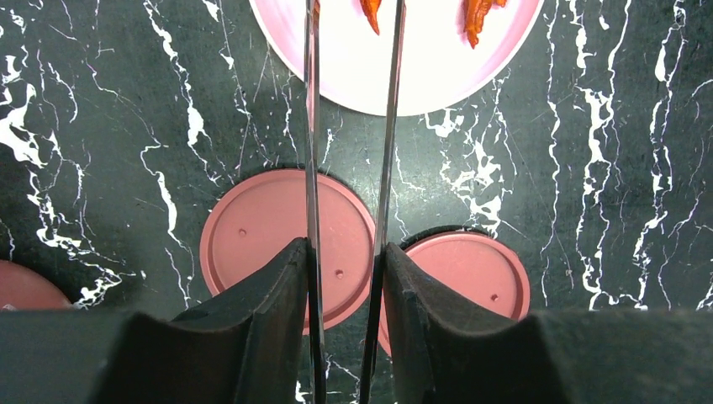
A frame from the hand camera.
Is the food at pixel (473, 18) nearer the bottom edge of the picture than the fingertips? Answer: no
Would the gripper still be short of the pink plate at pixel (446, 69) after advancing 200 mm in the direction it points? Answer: no
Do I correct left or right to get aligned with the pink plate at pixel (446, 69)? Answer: right
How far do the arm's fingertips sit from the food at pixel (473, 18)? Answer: 197 mm
